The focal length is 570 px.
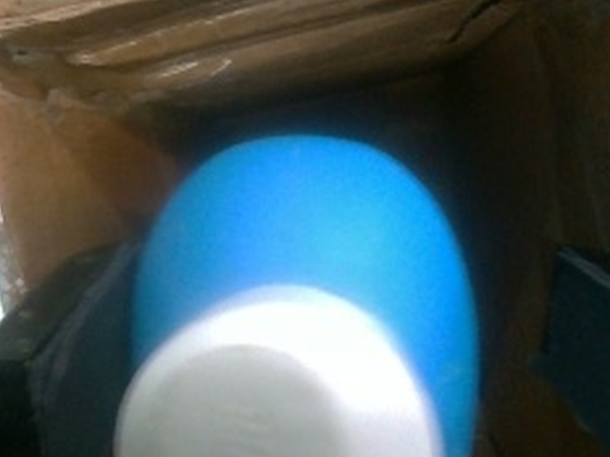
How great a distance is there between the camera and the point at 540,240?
0.447 ft

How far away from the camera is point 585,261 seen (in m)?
0.083

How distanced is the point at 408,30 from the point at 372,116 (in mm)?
98

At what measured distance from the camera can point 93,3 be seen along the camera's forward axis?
0.080m

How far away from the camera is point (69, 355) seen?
2.69 inches

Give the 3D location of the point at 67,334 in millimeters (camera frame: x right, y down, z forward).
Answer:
(-29, 13, 69)

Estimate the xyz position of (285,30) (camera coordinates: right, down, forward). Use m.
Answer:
(-0.004, -0.040, 0.116)

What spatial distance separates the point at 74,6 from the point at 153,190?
0.068 m

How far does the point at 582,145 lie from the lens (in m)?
0.113

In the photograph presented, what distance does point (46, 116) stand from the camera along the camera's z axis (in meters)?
0.096

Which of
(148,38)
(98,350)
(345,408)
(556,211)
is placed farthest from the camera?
(556,211)

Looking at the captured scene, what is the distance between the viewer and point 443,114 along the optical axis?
232mm

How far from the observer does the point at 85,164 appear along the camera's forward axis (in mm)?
108

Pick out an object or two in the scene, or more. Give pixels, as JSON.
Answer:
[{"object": "white cap", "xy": [308, 342]}]

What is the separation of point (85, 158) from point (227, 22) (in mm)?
37

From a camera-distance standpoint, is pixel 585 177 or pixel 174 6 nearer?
pixel 174 6

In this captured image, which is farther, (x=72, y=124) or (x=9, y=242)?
(x=72, y=124)

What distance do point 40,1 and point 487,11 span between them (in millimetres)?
96
